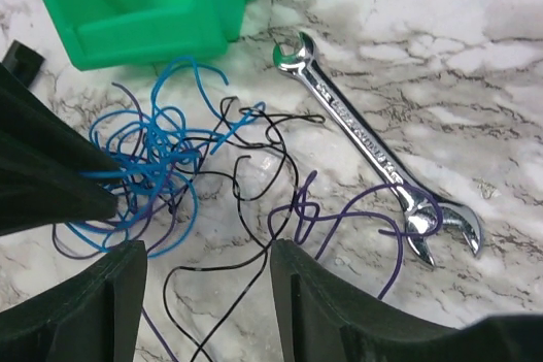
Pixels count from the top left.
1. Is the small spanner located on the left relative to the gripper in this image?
no
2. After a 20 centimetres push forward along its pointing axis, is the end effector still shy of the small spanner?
no
